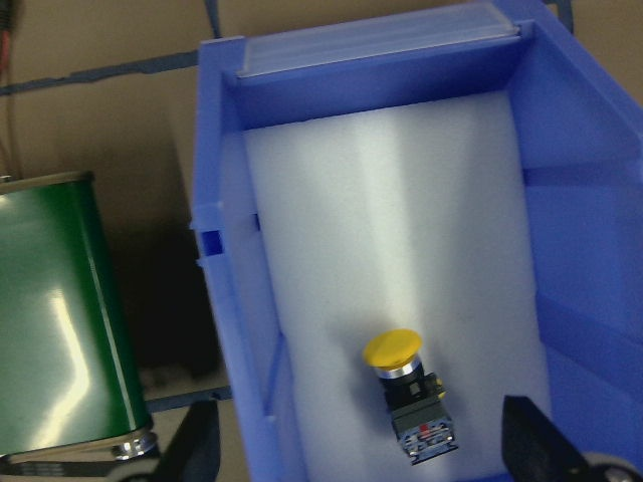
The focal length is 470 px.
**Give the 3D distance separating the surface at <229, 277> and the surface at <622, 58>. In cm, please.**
Close to 31.6 cm.

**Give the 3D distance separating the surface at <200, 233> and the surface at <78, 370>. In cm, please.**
Close to 14.0 cm.

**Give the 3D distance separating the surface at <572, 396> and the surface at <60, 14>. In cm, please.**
Close to 41.7 cm.

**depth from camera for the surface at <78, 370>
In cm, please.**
Roughly 26.8 cm.

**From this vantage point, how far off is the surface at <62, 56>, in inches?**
12.5 in.

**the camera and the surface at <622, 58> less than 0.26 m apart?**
No.

